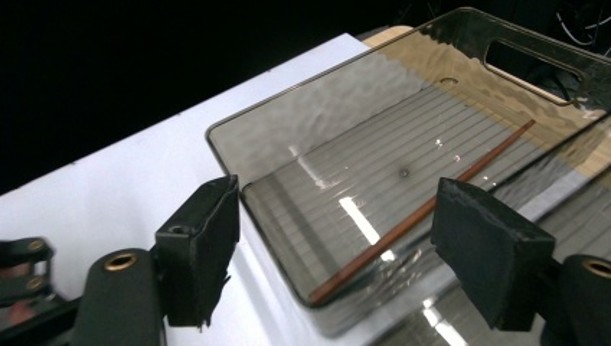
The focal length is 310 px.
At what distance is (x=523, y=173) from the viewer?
0.557ft

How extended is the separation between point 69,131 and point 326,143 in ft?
1.569

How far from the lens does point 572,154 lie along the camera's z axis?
0.686 ft

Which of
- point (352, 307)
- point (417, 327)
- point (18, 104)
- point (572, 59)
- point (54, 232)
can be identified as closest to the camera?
point (352, 307)

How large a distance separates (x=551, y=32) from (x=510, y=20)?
14.3 centimetres

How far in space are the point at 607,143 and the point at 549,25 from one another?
1049 millimetres

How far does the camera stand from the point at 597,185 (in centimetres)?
23.5

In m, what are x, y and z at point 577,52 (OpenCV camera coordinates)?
(0.196, -0.087, 0.224)

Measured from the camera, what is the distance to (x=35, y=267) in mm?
189

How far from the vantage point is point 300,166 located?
0.293 metres

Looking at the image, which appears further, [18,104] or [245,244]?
[18,104]

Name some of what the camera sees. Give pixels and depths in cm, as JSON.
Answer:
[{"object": "brown chopstick", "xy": [424, 212], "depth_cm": 24.1}]

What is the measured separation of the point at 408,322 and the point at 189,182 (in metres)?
0.225

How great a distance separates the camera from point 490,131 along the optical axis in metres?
0.284

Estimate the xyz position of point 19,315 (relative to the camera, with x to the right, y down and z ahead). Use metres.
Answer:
(-0.160, 0.080, 0.175)

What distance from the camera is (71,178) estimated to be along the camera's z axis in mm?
335

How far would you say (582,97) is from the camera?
237mm
